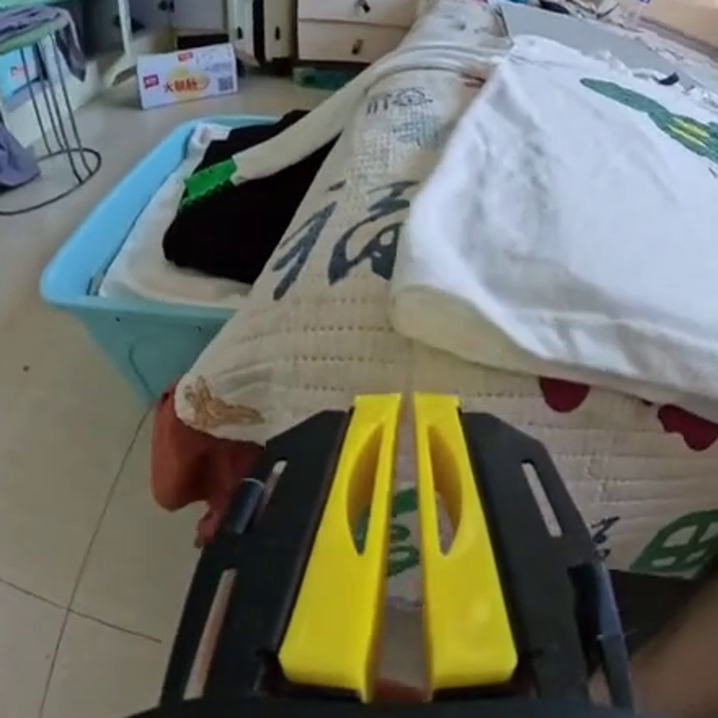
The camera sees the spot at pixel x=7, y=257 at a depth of 0.987 m.
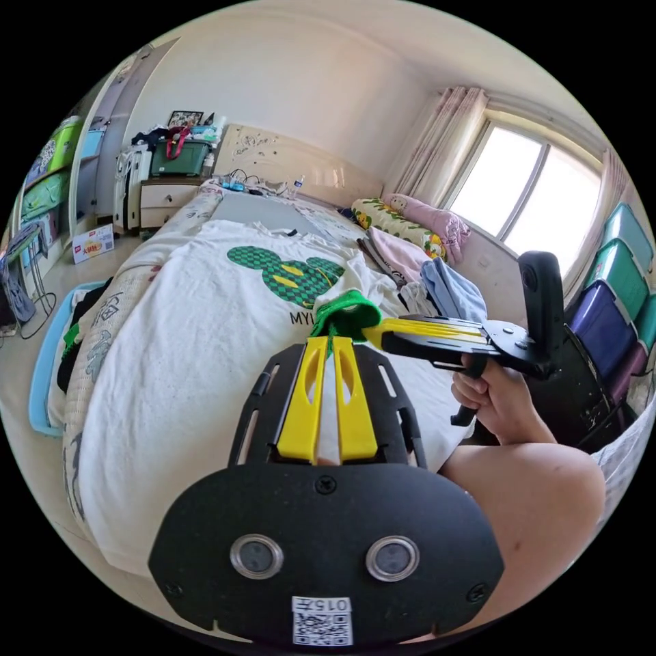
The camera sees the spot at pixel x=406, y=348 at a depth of 0.138 m.
